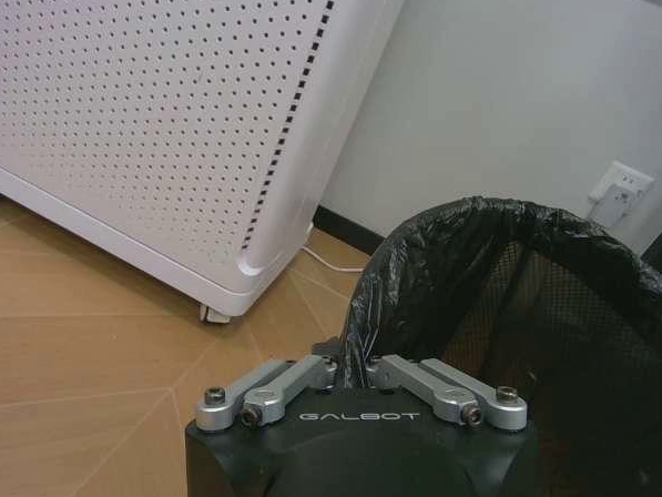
The surface at (331, 222) sits 1.082 meters from the camera.
The camera's distance to the surface at (382, 231) comes out to 1.060 meters.
Measured from the camera, the surface at (556, 294) is 0.263 meters away.
From the surface at (331, 222) to the surface at (556, 294) it is 0.835 meters.
Measured point to point, the surface at (103, 366) and the surface at (382, 231) are 0.687 meters apart.
